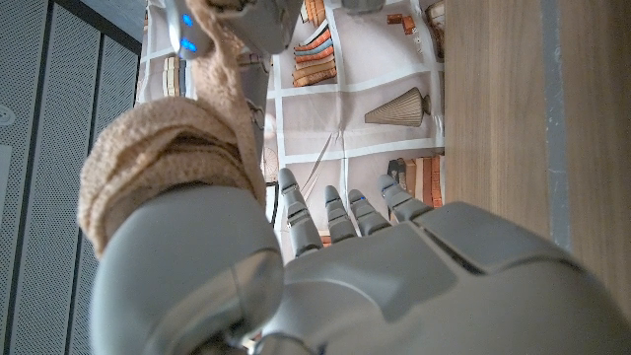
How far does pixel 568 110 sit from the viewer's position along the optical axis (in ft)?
0.598

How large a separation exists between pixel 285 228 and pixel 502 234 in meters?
0.483

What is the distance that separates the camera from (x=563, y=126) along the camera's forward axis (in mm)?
186

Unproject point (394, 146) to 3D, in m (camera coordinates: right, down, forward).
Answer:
(0.184, -0.072, 0.476)

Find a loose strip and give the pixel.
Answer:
[213, 49]

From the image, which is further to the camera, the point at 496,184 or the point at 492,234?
the point at 496,184

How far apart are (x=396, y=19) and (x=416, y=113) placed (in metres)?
0.219

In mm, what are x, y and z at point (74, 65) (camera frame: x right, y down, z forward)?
(-1148, -525, 1072)

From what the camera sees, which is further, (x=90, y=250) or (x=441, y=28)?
(x=90, y=250)

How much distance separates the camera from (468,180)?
1.152 feet

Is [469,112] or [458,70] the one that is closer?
[469,112]

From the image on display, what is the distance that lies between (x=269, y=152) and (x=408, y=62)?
371 mm

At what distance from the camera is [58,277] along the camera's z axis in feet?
3.332

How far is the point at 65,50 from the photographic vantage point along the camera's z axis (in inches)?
41.11

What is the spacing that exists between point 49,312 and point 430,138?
163.9 centimetres

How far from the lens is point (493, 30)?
0.291 m

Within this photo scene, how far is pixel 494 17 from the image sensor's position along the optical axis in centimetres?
28.9

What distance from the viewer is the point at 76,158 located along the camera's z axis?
1.068 metres
